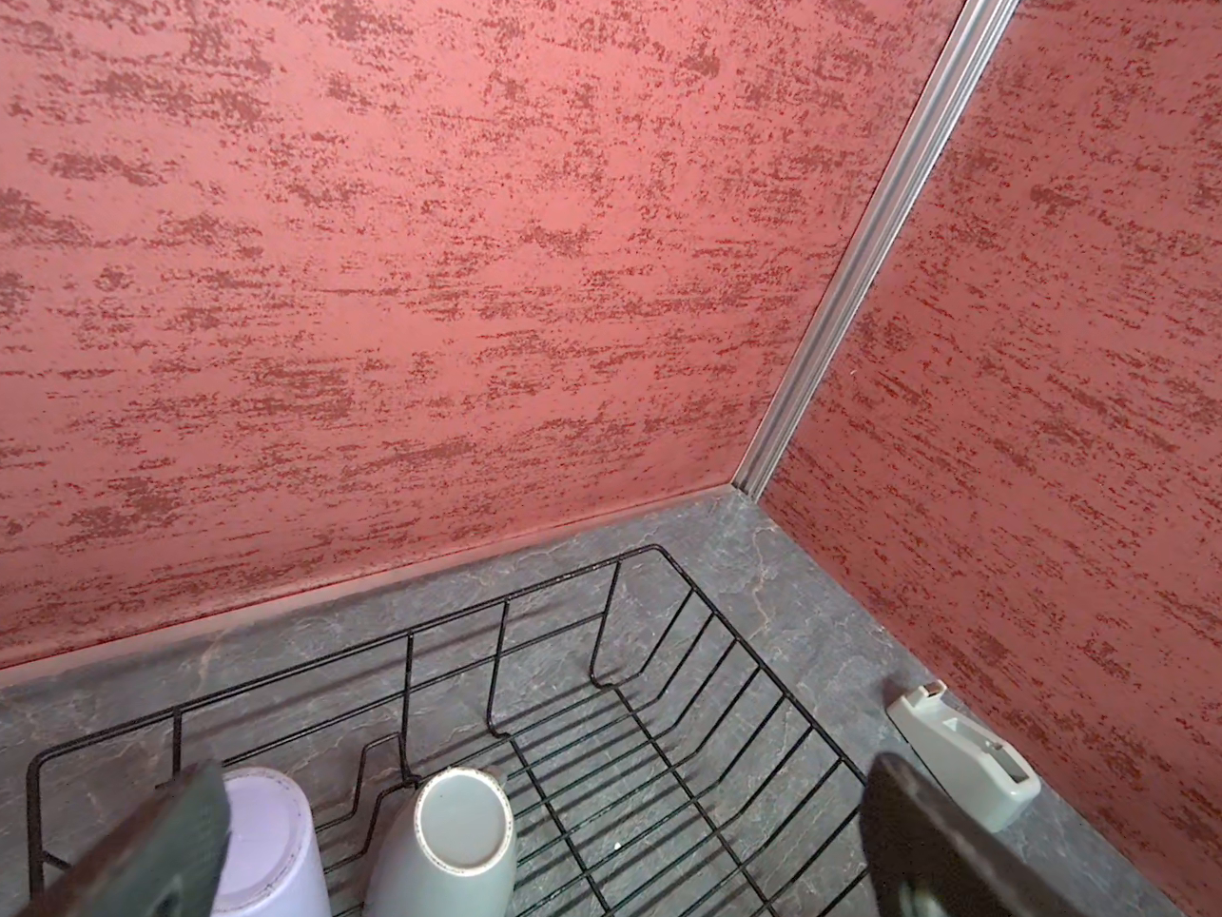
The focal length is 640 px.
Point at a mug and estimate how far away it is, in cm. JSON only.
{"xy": [444, 872], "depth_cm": 31.2}
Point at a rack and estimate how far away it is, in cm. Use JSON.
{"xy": [590, 686], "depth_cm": 58.3}
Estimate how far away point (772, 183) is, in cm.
63.3
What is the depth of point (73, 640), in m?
0.498
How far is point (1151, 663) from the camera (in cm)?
61.2
